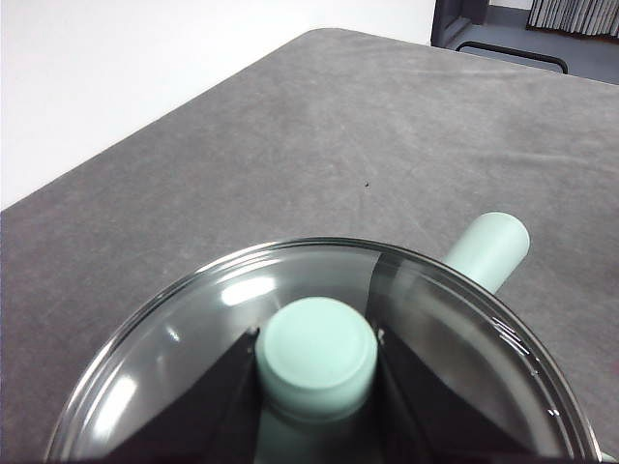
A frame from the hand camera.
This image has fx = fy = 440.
Question: Find the depth of the surface at x=274, y=178. Measure in centimeters. Round it. Digits only.
Answer: 47

Question: What's the distance to the lid at x=242, y=319 from the camera position, in centimeters? Round it. Digits only.
Answer: 17

Question: If I'm looking through this camera, how far away is the surface at x=273, y=421, in centimeters? Round it. Digits only.
Answer: 10

Question: What's the camera's distance to the surface at x=155, y=201, in centimeters? Round it. Digits only.
Answer: 44

Question: How far does the surface at x=50, y=108 lie from the point of view of this shot, in centimeters? Round it. Digits only.
Answer: 44

